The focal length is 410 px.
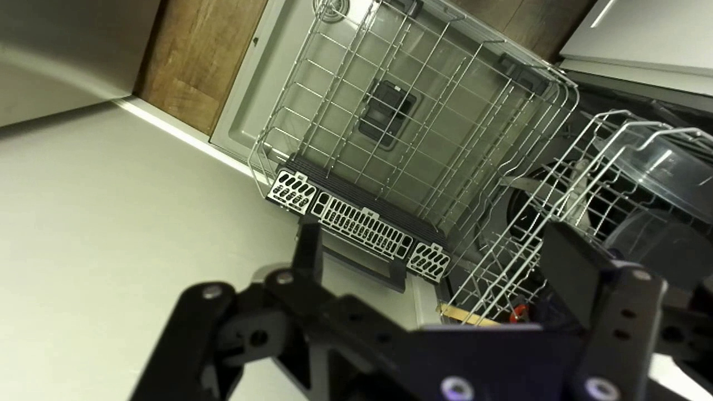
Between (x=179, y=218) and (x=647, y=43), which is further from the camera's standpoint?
(x=179, y=218)

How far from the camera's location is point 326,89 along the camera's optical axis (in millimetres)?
1029

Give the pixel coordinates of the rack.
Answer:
[548,217]

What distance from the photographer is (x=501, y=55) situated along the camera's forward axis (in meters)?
0.973

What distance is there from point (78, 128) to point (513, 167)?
3.585 feet

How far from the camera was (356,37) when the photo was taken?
38.48 inches

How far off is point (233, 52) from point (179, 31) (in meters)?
0.165

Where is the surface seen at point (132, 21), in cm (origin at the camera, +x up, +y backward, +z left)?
(46.0, -104.5, 57.9)

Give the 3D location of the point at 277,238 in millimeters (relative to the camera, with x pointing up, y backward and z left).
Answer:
(-93, -1033, 208)

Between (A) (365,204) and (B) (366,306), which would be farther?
(A) (365,204)

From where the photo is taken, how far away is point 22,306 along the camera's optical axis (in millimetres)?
568

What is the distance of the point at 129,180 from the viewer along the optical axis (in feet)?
3.056

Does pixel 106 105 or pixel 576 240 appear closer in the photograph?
pixel 576 240

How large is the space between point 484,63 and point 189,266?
2.647ft

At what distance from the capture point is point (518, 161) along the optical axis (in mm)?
1067

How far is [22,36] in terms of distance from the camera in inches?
28.95

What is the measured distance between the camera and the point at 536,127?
3.377 ft

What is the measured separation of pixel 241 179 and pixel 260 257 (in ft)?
1.102
